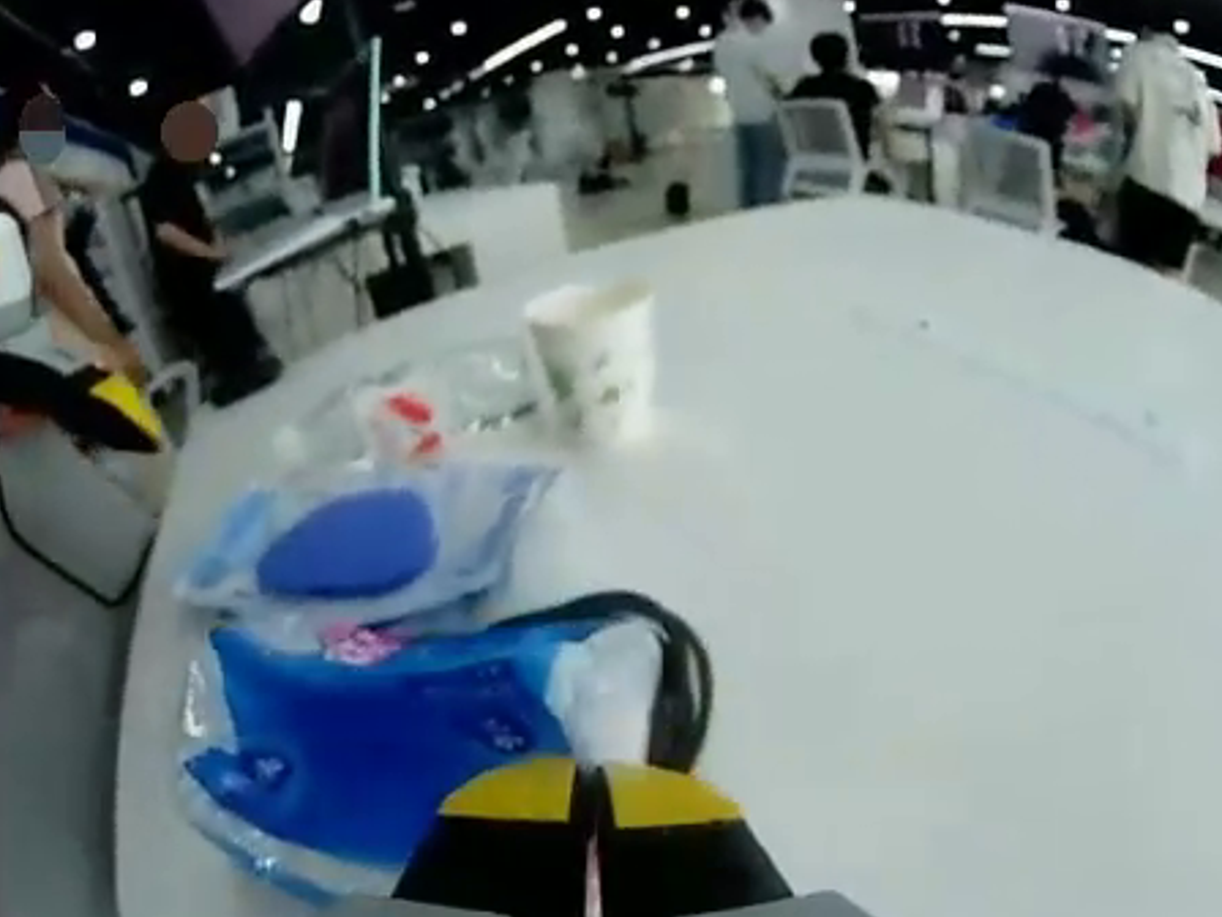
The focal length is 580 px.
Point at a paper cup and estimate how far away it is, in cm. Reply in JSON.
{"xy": [590, 334], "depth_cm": 27.9}
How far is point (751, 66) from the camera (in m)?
2.64
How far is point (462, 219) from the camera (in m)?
1.83
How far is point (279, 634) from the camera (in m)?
0.23
